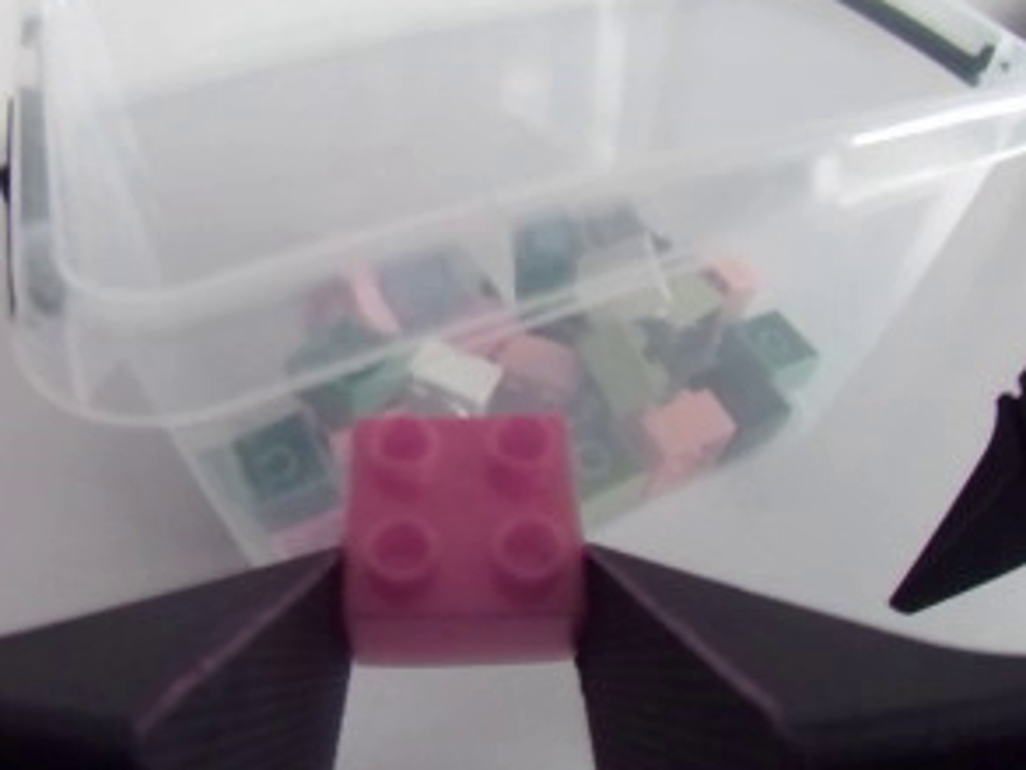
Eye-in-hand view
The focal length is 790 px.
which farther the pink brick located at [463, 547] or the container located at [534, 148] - The container.
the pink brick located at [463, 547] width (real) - 3.0 cm.
